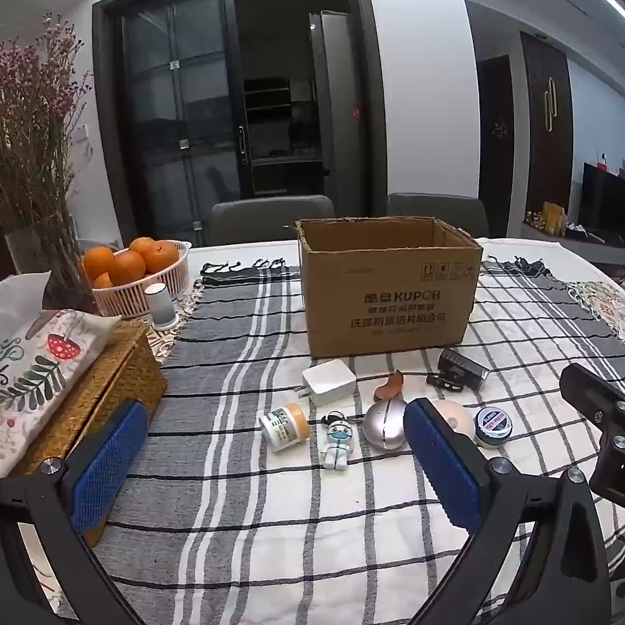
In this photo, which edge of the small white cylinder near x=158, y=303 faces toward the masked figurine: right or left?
right
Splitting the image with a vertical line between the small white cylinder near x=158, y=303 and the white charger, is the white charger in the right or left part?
right
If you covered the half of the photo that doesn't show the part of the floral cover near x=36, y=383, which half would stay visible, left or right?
left
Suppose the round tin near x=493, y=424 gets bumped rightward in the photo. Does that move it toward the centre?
no
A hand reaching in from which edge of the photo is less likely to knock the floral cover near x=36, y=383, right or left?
right
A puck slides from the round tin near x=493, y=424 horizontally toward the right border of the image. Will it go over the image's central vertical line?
no
